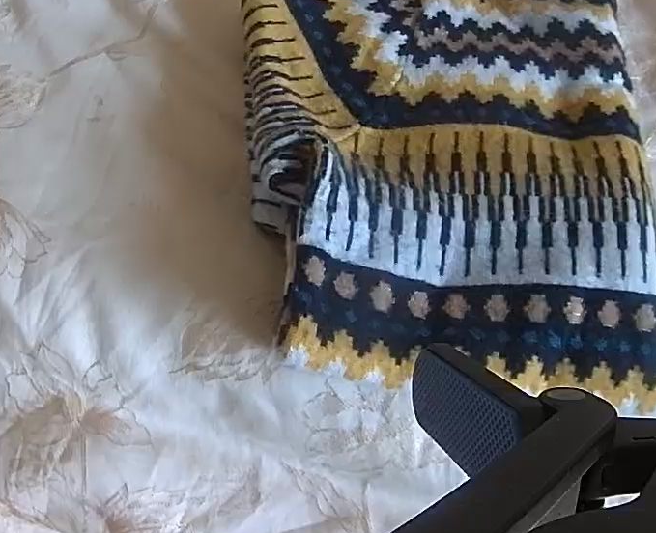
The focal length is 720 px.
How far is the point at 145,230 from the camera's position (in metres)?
0.338

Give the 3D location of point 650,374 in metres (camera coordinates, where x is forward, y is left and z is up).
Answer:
(0.301, -0.147, -0.051)

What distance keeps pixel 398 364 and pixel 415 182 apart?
0.291 ft

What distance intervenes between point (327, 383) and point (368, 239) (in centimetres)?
6.6

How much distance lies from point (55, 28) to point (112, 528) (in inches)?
10.66

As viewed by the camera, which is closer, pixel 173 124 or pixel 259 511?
pixel 259 511

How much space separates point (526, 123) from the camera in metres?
0.350

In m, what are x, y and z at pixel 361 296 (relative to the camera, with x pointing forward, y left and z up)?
(0.294, -0.014, -0.012)

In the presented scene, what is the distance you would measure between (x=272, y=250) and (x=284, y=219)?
16 millimetres

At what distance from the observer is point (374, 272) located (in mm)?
302

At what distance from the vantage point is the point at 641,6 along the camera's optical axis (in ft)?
1.416

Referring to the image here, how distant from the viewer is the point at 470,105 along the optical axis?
351mm

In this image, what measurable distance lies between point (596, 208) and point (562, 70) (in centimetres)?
9.3

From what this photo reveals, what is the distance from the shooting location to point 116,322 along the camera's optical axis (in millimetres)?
320

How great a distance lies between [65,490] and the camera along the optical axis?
0.284 metres

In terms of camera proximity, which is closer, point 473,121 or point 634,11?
point 473,121

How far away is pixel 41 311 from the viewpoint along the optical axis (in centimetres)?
31.6

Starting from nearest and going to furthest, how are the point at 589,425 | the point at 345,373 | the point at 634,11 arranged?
1. the point at 589,425
2. the point at 345,373
3. the point at 634,11

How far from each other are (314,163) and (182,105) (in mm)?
97

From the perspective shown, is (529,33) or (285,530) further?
(529,33)

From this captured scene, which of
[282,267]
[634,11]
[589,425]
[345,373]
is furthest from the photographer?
[634,11]

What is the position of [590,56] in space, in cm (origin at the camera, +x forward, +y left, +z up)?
(37.4, -15.2, 11.2)

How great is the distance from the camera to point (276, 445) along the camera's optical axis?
31.0cm
